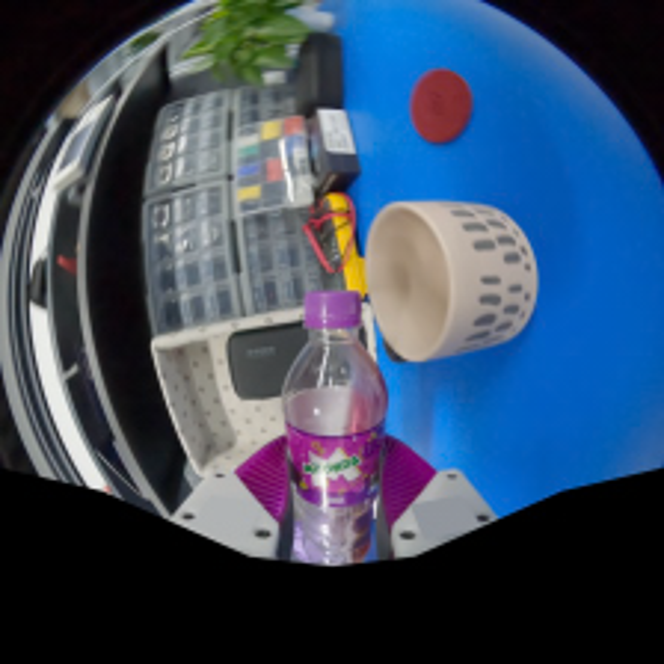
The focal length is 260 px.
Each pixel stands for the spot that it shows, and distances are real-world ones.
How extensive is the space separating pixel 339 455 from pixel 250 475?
0.135 feet

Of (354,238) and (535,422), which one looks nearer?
(535,422)

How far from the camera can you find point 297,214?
442 mm

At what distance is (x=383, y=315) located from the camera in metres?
0.185

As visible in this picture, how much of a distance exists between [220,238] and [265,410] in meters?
0.322

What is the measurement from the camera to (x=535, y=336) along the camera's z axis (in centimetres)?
14.3

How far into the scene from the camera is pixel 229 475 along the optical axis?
94 mm

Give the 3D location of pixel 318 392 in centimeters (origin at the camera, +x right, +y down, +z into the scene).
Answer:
(-0.6, 2.6, 10.7)

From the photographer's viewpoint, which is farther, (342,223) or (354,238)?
(354,238)

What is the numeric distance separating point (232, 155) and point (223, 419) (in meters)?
0.506

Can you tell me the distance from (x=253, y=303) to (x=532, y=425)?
43.1 centimetres

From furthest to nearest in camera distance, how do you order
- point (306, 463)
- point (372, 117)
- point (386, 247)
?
point (372, 117)
point (386, 247)
point (306, 463)

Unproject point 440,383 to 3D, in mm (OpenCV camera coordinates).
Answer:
(121, 59, 271)

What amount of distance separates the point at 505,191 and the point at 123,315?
0.577 meters

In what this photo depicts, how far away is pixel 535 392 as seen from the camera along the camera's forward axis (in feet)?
0.479

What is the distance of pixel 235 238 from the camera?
0.417m

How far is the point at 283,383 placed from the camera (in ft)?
1.237

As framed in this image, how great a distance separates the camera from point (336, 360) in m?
0.111

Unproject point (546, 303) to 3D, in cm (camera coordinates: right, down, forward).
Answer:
(14.5, -1.8, 12.9)

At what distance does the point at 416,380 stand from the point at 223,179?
1.553 ft

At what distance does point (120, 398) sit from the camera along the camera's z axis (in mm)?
294

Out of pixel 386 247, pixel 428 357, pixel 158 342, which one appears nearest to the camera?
pixel 428 357

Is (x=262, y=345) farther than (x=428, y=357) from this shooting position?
Yes
